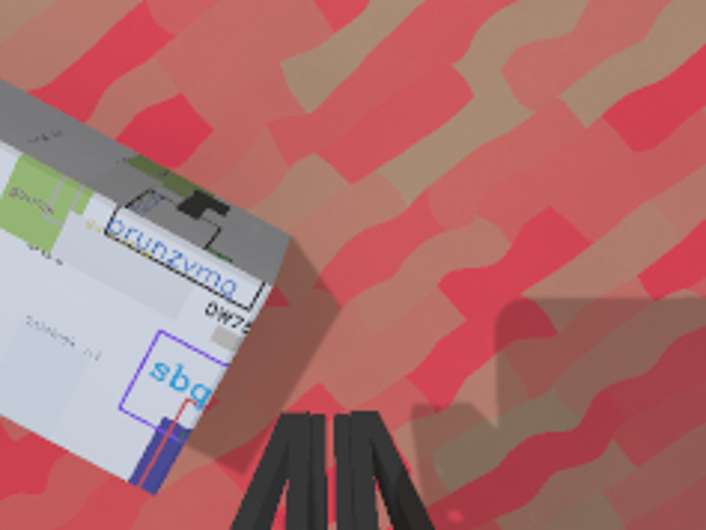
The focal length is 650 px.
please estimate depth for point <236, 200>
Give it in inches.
5.1
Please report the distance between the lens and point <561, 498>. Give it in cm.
15.0
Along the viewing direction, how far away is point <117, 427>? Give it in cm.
11.2
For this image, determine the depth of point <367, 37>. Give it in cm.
11.7
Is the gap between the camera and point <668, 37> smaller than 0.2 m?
Yes.
